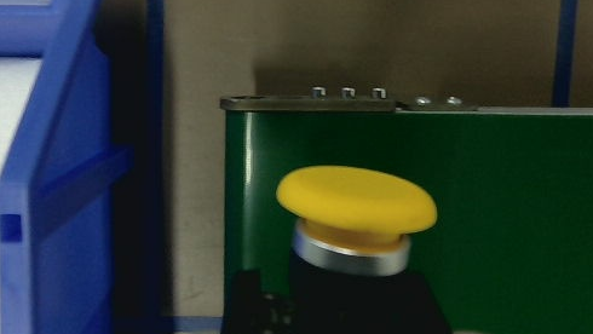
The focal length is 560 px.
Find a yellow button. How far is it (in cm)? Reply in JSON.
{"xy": [355, 208], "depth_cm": 14.4}
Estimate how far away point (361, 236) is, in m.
0.14
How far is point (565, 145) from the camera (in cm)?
26.6
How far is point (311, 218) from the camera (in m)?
0.15
